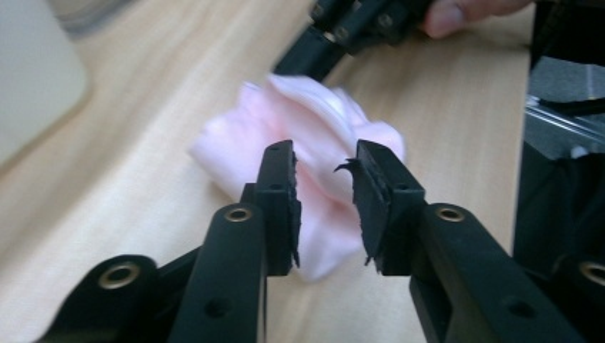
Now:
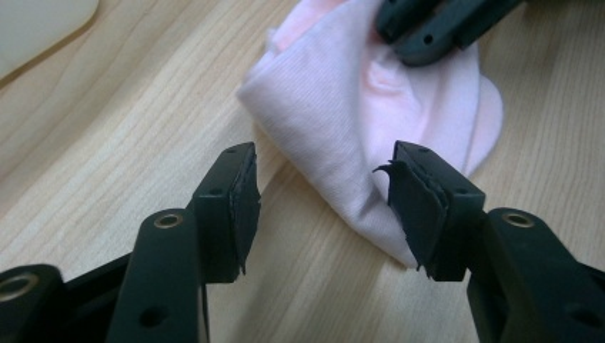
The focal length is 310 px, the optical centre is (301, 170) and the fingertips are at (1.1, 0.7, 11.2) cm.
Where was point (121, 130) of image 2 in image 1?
[114, 190]
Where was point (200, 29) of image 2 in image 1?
[170, 101]
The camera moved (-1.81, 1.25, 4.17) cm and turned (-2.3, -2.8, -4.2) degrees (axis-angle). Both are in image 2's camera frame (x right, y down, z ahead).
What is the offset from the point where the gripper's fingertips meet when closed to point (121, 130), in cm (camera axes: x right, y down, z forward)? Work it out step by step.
Same point in image 1: (114, 190)
Lens distortion: small
Corrected for the turn = (114, 190) rotated by (2.3, 2.8, 4.2) degrees = (134, 164)
Disparity in y = 164 - 130 = 34 px
Pixels from centre = 164 - 170 = -6 px
Depth = (focal length · move down - pixels from centre · move ahead) / disparity = (310 · 1.25 - (-6) · 4.17) / 34 = (387.5 - (-25.02)) / 34 = 412.52 / 34 = 12.1 cm
Right of the camera = (x - centre x) · depth / focal length = (121 - 301) · 12.1 / 310 = -7.0 cm
Down from the camera = (y - centre y) · depth / focal length = (130 - 170) · 12.1 / 310 = -1.6 cm
Offset = (right, down, depth) - fingertips = (-7.0, -1.6, 12.1) - (1.1, 0.7, 11.2) = (-8.1, -2.3, 0.9) cm
If I closed now, would that point be between the fingertips? no
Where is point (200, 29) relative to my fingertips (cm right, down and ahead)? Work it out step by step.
Same point in image 1: (170, 101)
Lens distortion: small
Corrected for the turn = (170, 101) rotated by (2.3, 2.8, 4.2) degrees = (192, 80)
Disparity in y = 80 - 29 = 51 px
Pixels from centre = 80 - 170 = -90 px
Depth = (focal length · move down - pixels from centre · move ahead) / disparity = (310 · 1.25 - (-90) · 4.17) / 51 = (387.5 - (-375.3)) / 51 = 762.8 / 51 = 15.0 cm
Right of the camera = (x - centre x) · depth / focal length = (200 - 301) · 15.0 / 310 = -4.9 cm
Down from the camera = (y - centre y) · depth / focal length = (29 - 170) · 15.0 / 310 = -6.8 cm
Offset = (right, down, depth) - fingertips = (-4.9, -6.8, 15.0) - (1.1, 0.7, 11.2) = (-6.0, -7.5, 3.8) cm
If I closed now, would that point be between the fingertips? no
